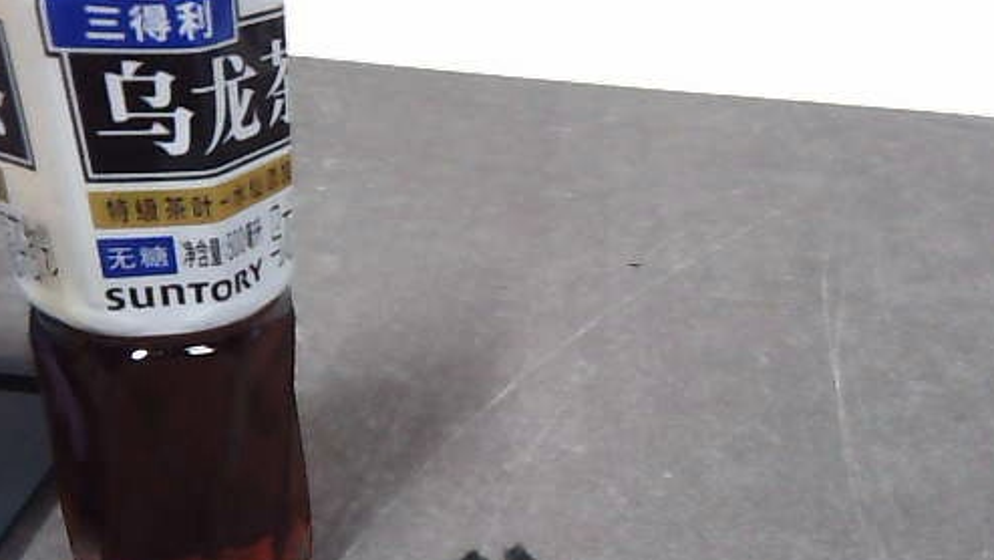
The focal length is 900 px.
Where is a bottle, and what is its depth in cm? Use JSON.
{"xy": [119, 3], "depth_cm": 15.7}
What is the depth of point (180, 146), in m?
0.173
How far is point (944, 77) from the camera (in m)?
0.669
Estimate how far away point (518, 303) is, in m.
0.412
